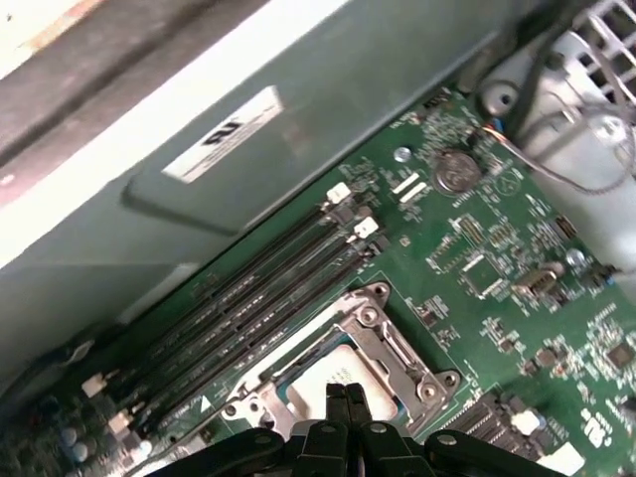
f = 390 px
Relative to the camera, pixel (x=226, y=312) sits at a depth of 193 mm.
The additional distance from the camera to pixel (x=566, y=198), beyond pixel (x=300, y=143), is 75 mm.
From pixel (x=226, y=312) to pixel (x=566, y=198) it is 191 mm.
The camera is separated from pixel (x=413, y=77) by 165 mm.
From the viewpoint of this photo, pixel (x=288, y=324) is 194 mm away.
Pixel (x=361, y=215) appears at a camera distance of 193 mm.
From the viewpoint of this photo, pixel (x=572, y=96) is 219 mm away.
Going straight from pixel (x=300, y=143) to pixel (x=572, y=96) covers 177 mm.
